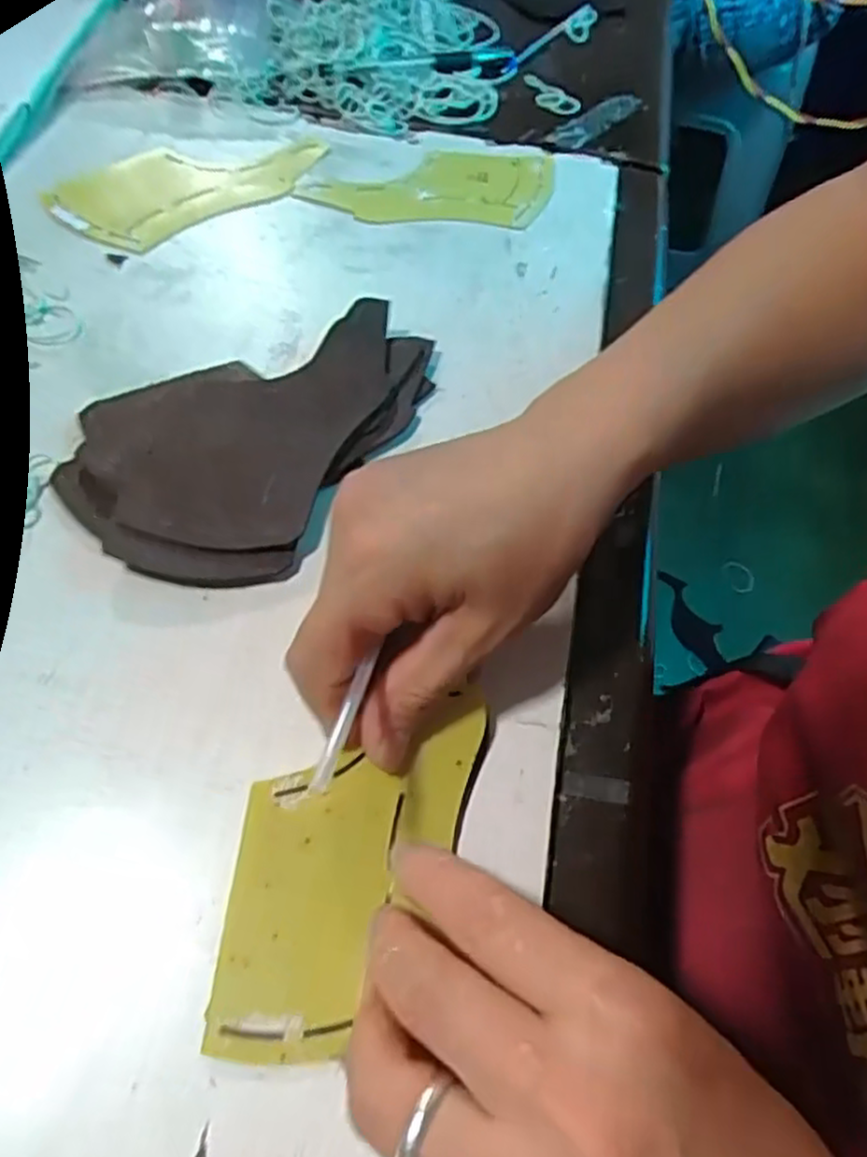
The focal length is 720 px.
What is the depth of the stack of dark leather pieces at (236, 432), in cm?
31.7
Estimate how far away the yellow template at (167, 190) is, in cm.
41.2
